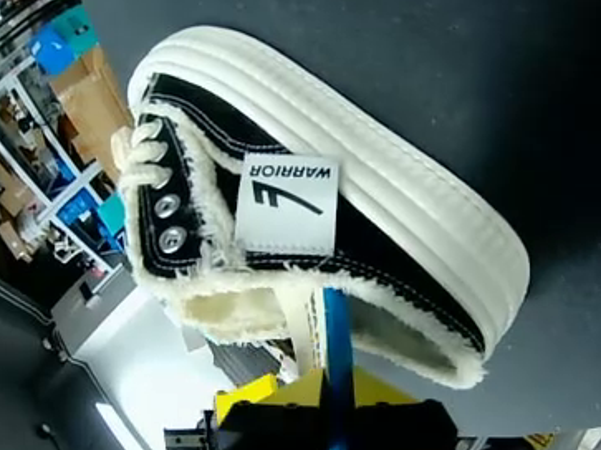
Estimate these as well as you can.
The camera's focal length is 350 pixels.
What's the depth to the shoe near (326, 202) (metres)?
Around 0.113 m.
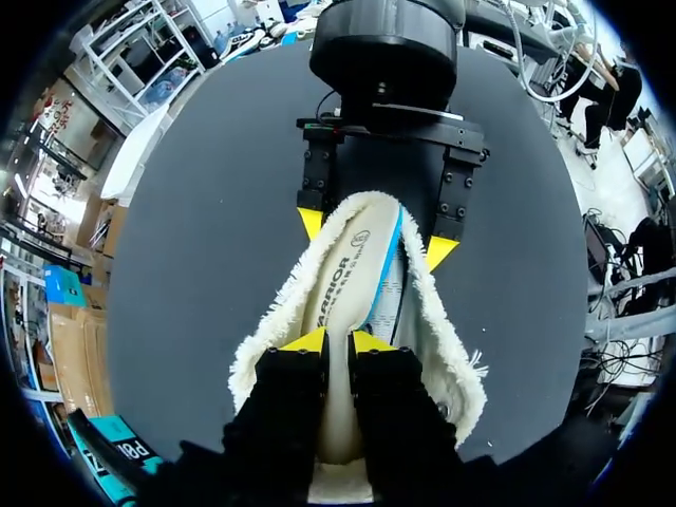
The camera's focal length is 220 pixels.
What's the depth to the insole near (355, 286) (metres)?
Around 0.110 m.
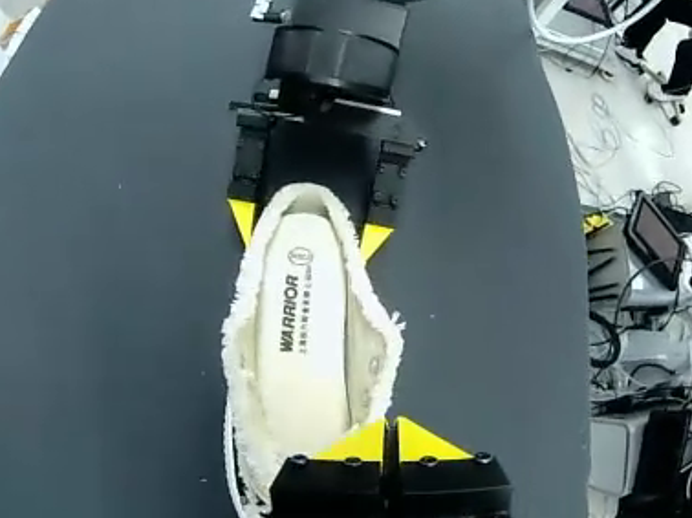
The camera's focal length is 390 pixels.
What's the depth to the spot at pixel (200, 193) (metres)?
Around 0.293 m.
